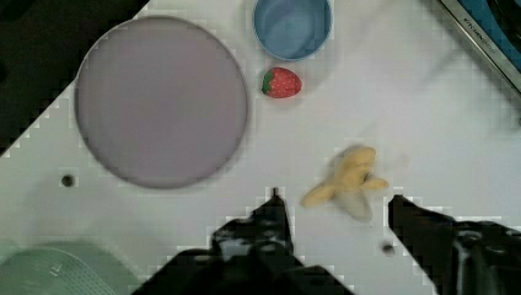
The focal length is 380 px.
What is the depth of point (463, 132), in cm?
58.2
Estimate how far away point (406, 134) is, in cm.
58.0
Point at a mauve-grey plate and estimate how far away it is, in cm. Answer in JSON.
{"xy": [161, 102], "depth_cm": 56.9}
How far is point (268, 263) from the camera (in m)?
0.099
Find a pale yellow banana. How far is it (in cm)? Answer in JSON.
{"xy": [350, 178], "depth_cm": 57.6}
